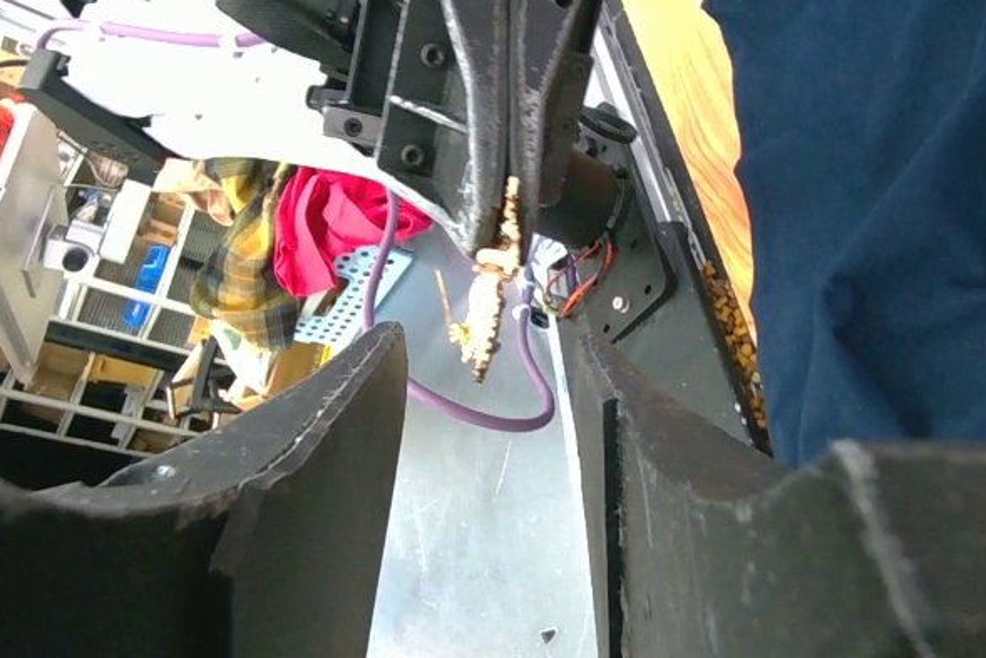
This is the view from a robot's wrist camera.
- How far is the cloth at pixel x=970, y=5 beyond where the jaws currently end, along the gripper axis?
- 19.8 cm
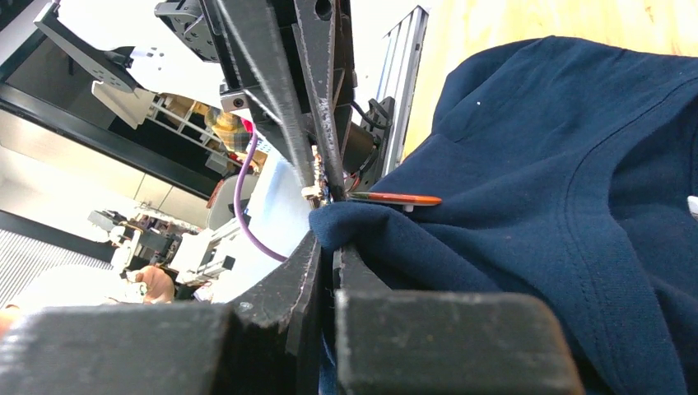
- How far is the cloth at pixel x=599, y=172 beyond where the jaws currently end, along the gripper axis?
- 3.9 cm
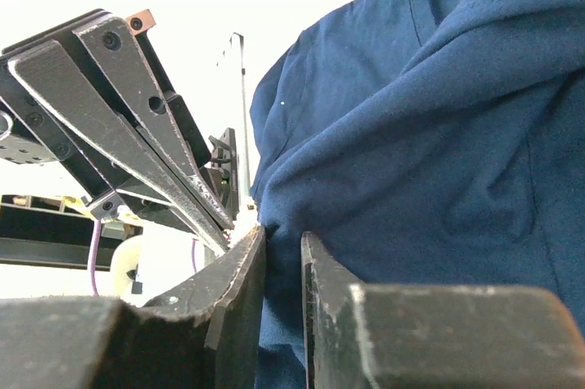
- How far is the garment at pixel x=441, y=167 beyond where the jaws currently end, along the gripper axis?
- 3.8 cm
